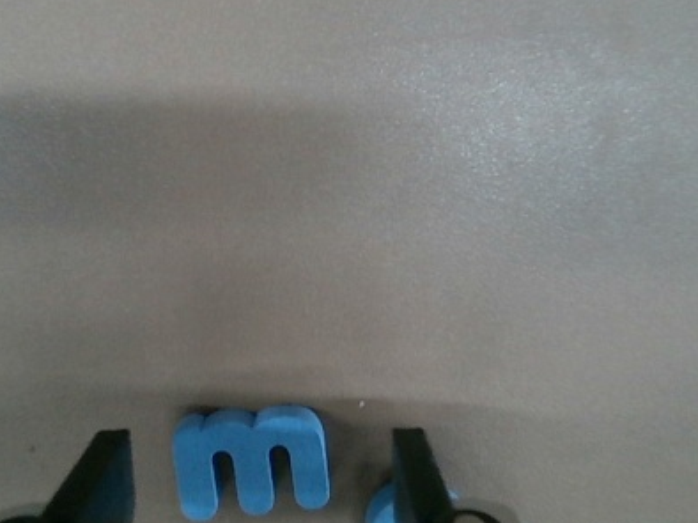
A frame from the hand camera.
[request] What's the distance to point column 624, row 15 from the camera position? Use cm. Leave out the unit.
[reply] 16.2
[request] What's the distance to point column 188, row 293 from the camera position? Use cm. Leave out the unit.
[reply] 16.8
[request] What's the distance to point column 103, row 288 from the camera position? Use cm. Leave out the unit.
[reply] 16.7
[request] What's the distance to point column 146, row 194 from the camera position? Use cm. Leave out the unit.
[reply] 16.3
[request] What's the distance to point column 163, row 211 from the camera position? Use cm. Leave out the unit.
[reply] 16.4
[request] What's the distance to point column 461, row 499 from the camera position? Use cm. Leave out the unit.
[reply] 18.0
